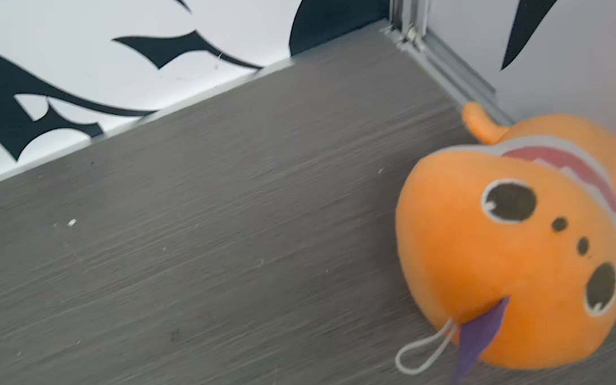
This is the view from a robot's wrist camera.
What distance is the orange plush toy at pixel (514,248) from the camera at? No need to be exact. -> Approximately 191 mm
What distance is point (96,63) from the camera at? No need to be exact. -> Approximately 417 mm
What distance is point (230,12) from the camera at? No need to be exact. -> Approximately 437 mm
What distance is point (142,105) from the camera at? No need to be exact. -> Approximately 470 mm
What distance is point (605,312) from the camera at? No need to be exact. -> Approximately 191 mm
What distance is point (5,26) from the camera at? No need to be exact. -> Approximately 359 mm
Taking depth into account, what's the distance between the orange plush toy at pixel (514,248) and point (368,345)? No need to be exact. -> Approximately 118 mm
